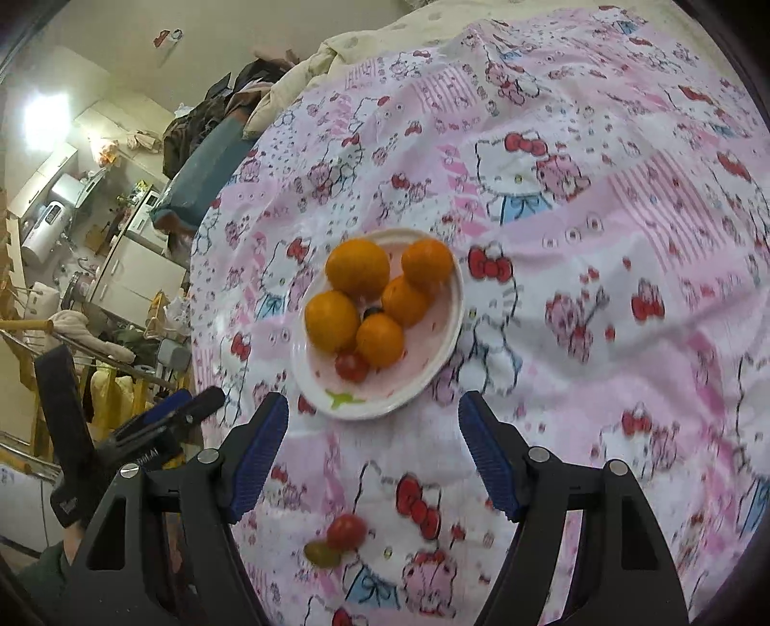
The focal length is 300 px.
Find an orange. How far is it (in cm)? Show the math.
Pixel: (332, 322)
Endpoints: (324, 293), (340, 350)
Apparent size = √((340 − 324)² + (350 − 293)²) = 59 px
True size ≈ 5.7 cm
Distance from the camera = focal length × true size / apparent size = 300 × 5.7 / 59 = 29.0 cm
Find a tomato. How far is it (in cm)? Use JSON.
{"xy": [346, 533], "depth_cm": 20.1}
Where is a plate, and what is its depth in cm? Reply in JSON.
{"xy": [386, 390], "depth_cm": 25.5}
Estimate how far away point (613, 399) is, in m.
0.149
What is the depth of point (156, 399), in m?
1.625
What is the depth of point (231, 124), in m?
0.637
